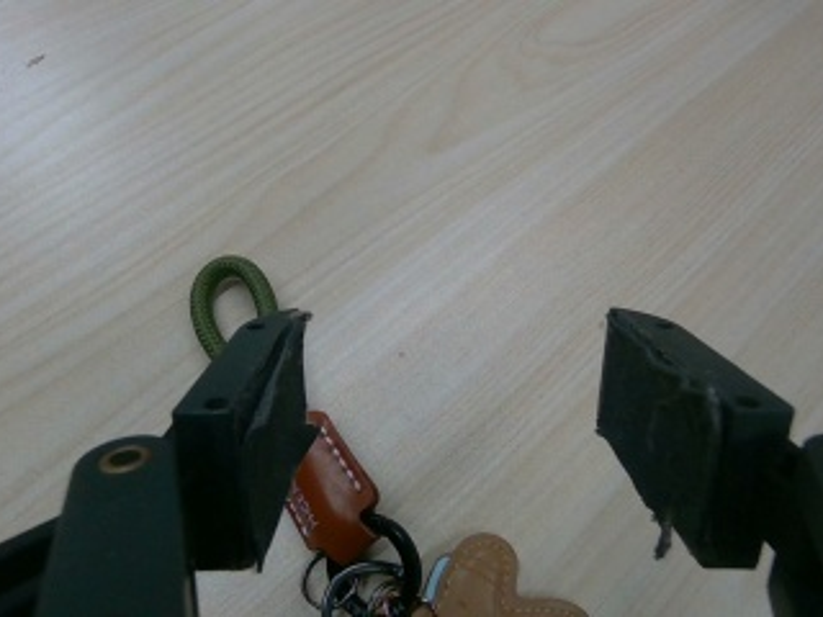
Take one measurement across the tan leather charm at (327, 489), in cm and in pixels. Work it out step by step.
Physical span ≈ 2.3 cm
Endpoints: (292, 514), (362, 466)
Span in the image = √((362 − 292)² + (514 − 466)²) = 85 px
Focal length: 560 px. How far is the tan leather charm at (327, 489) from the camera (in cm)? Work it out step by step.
Distance from the camera = focal length × physical span / span in the image = 560 × 2.3 / 85 = 15.2 cm
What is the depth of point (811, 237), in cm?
21.4
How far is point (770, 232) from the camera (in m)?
0.214
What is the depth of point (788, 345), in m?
0.192
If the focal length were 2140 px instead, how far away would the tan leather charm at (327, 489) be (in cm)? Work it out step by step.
Distance from the camera = focal length × physical span / span in the image = 2140 × 2.3 / 85 = 57.9 cm
